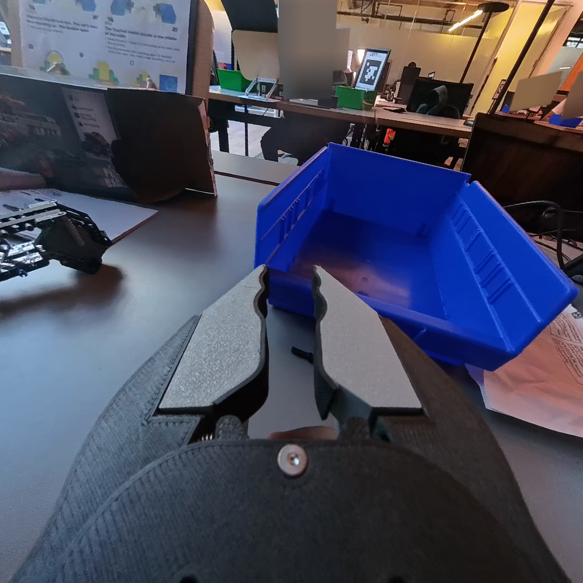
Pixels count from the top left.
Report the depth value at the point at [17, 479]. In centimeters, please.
about 13.3 cm
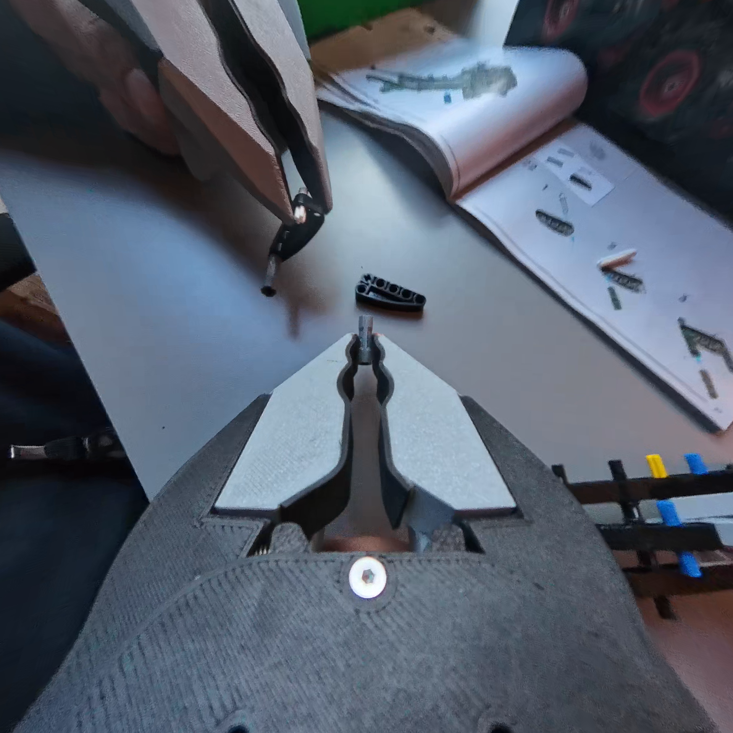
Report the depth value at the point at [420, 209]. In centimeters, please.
about 20.3 cm
